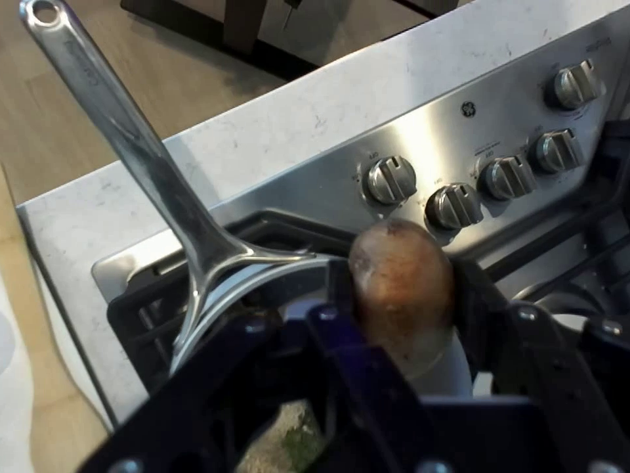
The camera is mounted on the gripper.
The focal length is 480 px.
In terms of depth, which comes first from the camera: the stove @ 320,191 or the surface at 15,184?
the stove @ 320,191
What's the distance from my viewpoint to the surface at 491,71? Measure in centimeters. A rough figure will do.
48 cm
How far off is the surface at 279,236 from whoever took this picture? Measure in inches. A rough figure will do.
16 in
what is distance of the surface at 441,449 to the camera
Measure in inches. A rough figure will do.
3 in
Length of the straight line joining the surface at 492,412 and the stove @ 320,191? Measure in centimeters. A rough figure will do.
36 cm
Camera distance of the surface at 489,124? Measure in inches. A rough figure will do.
19 in
